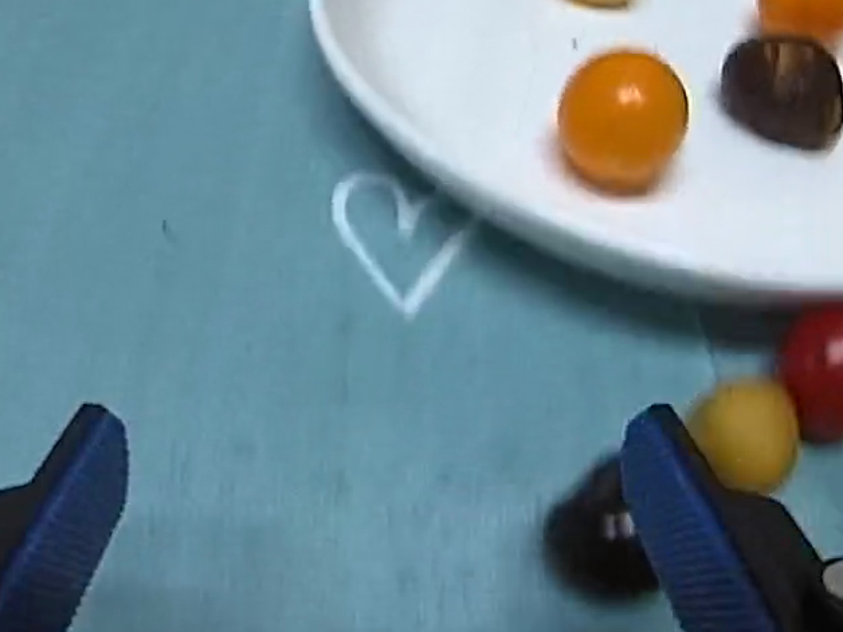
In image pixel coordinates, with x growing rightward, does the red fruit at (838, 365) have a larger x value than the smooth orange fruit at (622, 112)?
Yes
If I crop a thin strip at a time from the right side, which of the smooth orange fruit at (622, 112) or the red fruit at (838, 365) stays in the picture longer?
The smooth orange fruit
